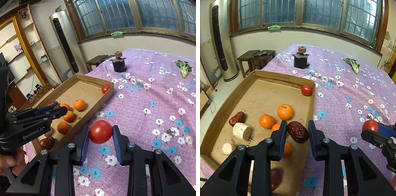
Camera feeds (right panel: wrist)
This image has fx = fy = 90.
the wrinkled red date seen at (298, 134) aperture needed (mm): 21
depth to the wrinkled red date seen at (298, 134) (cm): 10.3
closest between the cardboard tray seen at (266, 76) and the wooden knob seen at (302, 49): cardboard tray
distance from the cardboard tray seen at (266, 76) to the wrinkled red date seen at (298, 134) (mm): 238
